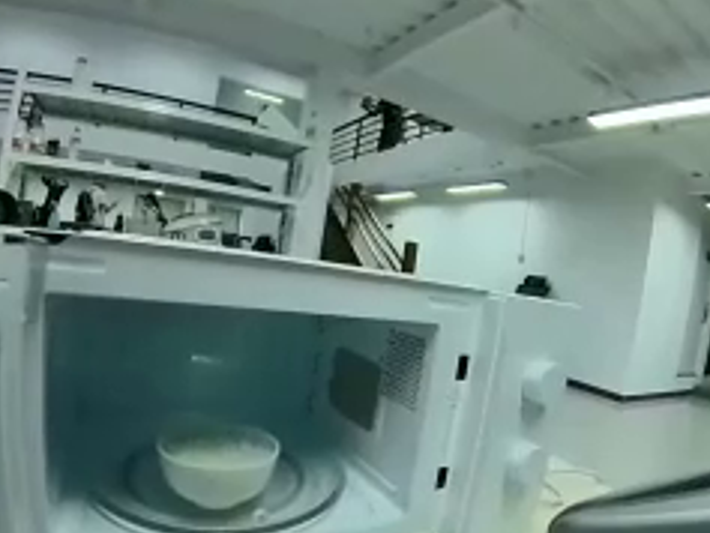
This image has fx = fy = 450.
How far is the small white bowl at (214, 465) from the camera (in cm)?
35.7
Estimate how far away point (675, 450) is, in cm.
324.7
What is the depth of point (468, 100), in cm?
425.3
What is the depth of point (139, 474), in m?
0.383
